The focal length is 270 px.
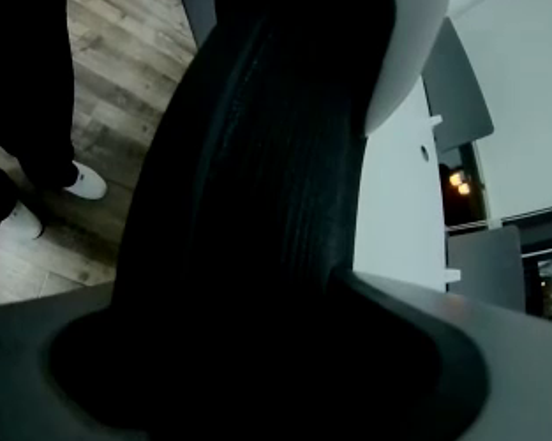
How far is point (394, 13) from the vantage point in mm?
62

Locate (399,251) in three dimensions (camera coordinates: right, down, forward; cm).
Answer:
(33.3, 9.5, 71.3)

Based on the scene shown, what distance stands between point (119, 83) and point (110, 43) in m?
0.239

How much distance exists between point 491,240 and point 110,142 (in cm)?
147.1

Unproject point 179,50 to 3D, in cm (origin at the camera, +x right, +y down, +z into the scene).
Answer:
(-54.1, -90.0, 118.5)

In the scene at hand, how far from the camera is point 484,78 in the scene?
100.8cm

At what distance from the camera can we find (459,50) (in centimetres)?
95.5

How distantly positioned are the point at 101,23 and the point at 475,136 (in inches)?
70.47

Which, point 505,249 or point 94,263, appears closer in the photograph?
point 505,249

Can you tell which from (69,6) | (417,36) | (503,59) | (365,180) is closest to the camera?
(417,36)

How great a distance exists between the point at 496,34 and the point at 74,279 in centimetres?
227.1

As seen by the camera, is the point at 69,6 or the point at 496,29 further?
the point at 496,29

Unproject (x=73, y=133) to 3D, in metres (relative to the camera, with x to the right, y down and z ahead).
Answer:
(-0.835, -0.305, 0.882)

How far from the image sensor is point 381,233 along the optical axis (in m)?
0.674

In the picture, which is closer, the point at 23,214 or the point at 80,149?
the point at 23,214

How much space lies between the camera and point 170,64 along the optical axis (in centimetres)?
115.2

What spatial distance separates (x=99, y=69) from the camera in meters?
0.935

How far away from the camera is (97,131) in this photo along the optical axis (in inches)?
37.29

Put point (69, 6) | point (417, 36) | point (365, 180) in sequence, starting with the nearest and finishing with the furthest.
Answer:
1. point (417, 36)
2. point (365, 180)
3. point (69, 6)

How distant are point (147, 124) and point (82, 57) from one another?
455 mm

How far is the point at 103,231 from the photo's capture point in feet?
3.155

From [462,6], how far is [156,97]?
1.915m

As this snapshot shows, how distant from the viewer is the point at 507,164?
900 mm
